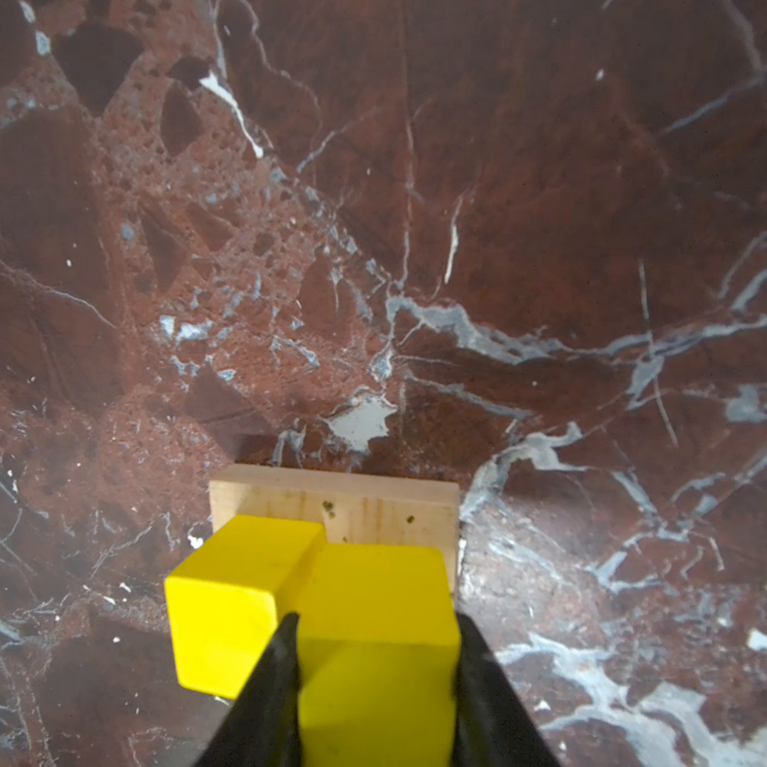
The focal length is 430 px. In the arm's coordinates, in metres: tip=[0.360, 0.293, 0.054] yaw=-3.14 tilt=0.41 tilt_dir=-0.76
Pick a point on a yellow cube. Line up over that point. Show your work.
Yellow cube: at (374, 592)
Where the gripper would land: (366, 633)
Error right in the picture ≈ 0.002 m
Error up in the picture ≈ 0.011 m
Picture right, in the arm's axes = (cos(yaw), sin(yaw)) = (cos(-3.14), sin(-3.14)) = (-1.000, -0.002)
Picture up, in the arm's axes = (-sin(yaw), cos(yaw)) = (0.002, -1.000)
Move = error right × picture right + error up × picture up = 0.002 × (-1.000, -0.002) + 0.011 × (0.002, -1.000) = (-0.002, -0.011) m
New position = tip + move = (0.360, 0.293) + (-0.002, -0.011) = (0.358, 0.282) m
Distance to move = √((-0.002)² + (-0.011)²) = 0.011 m
Lined up before moving (within 0.02 m)? 0.011 < 0.02, so yes
